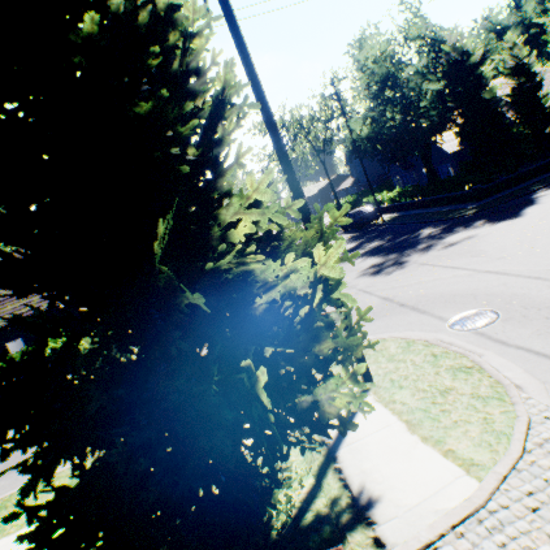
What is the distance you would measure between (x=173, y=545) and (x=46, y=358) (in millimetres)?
2749

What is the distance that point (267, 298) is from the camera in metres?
4.80

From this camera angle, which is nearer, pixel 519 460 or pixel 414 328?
pixel 519 460

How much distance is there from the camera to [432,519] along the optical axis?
16.3 ft

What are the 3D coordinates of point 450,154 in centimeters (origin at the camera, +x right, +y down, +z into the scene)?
(1709, -1184, 3898)

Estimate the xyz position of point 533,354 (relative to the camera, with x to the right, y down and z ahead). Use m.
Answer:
(4.56, 1.36, 7.36)

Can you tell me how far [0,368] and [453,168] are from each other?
43.1m

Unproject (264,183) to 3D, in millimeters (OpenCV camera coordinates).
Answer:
(-115, -1081, 4791)

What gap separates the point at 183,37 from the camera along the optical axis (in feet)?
15.7

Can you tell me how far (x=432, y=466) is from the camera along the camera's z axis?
18.8ft

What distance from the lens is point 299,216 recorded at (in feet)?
21.7

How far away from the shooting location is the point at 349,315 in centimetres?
556

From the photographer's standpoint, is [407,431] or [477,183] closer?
[407,431]

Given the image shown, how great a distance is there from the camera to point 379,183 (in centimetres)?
6079

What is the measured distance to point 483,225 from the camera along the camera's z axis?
1847 centimetres

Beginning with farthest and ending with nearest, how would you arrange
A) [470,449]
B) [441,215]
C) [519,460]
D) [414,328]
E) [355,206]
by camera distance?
[355,206] > [441,215] > [414,328] > [470,449] > [519,460]

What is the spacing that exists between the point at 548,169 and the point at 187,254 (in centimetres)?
2826

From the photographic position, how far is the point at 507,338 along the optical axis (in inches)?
326

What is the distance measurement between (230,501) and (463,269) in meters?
11.2

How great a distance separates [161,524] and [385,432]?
3669 mm

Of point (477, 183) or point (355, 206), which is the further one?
point (355, 206)

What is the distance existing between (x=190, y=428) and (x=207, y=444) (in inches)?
21.1

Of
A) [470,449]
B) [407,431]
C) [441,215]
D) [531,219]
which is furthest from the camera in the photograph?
[441,215]
